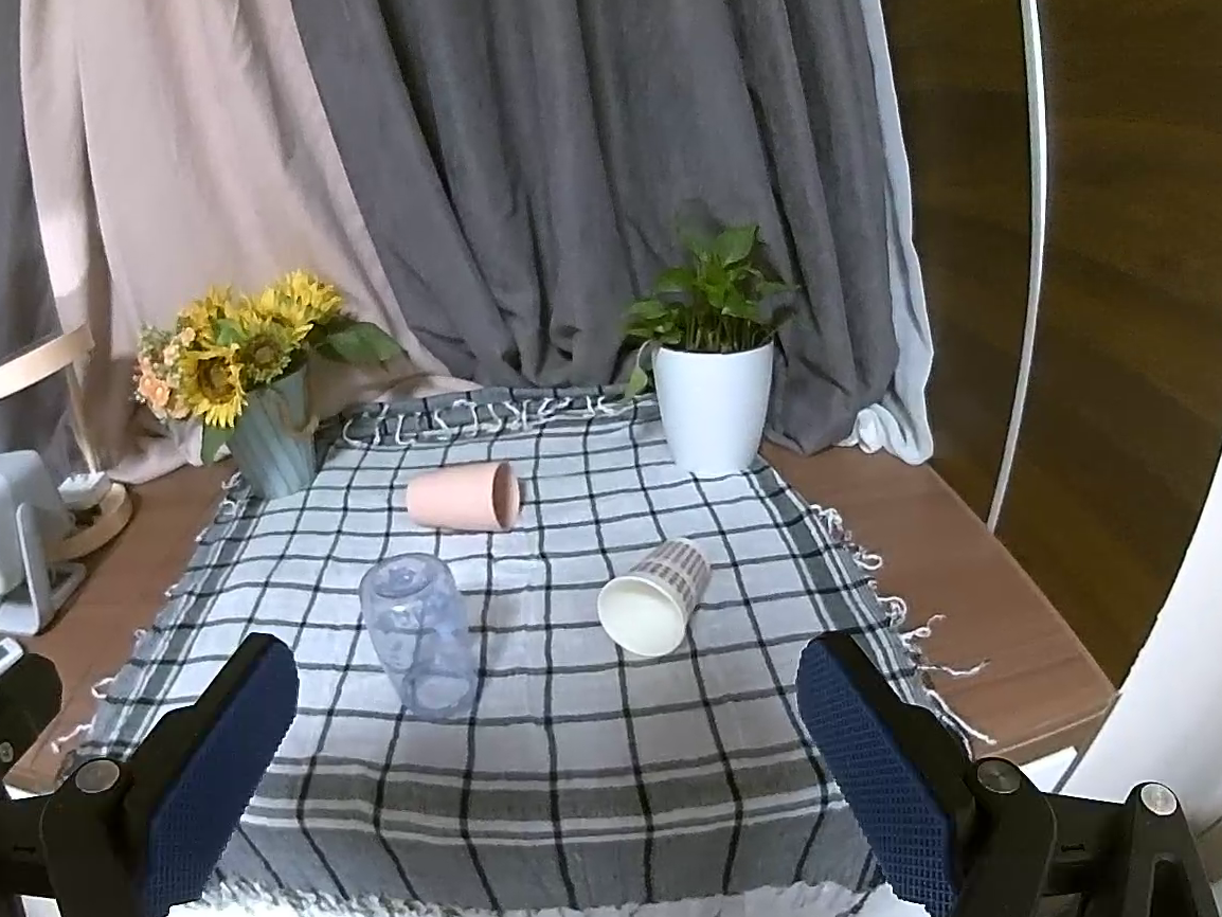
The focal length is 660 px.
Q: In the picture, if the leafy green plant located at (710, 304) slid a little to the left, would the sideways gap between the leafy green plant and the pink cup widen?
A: No.
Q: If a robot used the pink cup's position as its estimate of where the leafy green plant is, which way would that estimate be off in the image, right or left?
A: Left.
